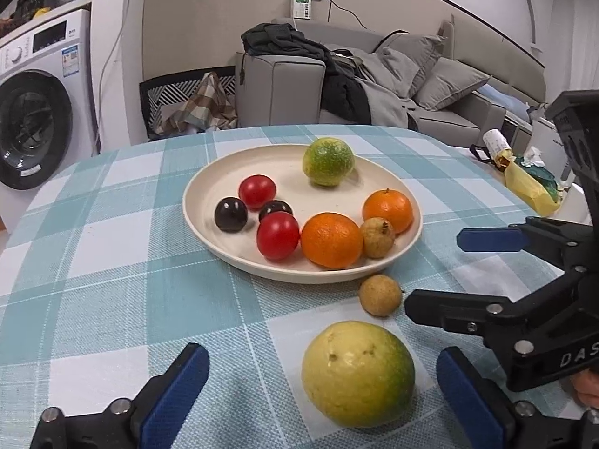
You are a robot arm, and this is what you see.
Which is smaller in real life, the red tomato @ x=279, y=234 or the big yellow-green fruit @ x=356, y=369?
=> red tomato
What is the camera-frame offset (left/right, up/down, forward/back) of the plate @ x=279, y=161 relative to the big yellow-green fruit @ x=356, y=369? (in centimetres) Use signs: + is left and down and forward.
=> 6, -15, 19
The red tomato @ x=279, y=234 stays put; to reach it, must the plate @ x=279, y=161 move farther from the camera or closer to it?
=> closer
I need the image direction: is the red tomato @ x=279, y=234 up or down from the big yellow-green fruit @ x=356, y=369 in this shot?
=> up
